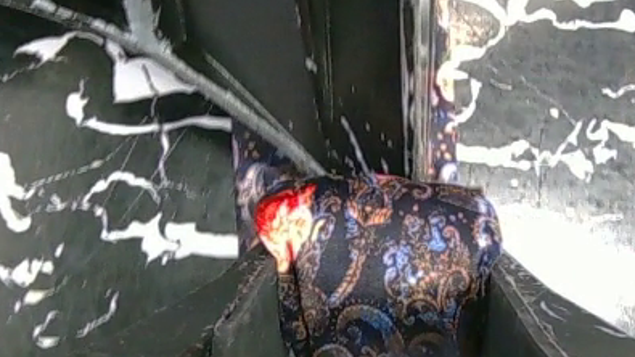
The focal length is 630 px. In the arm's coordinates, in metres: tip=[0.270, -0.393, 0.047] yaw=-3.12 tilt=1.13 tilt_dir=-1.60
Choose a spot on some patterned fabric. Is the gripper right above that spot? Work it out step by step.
Patterned fabric: pixel (383, 256)
Going straight down, the gripper lands at: (389, 254)
Offset right in the picture ≈ -0.003 m
Offset up in the picture ≈ -0.003 m
Picture right, in the arm's axes = (cos(yaw), sin(yaw)) = (cos(-3.12), sin(-3.12)) = (-1.000, -0.022)
Picture up, in the arm's axes = (-sin(yaw), cos(yaw)) = (0.022, -1.000)
Move = offset right × picture right + offset up × picture up = -0.003 × (-1.000, -0.022) + (-0.003) × (0.022, -1.000) = (0.003, 0.003) m
New position = tip + move = (0.270, -0.393) + (0.003, 0.003) = (0.273, -0.390) m
Distance to move = √(0.003² + 0.003²) = 0.004 m
Lined up (within 0.02 m)? 0.004 < 0.02, so yes
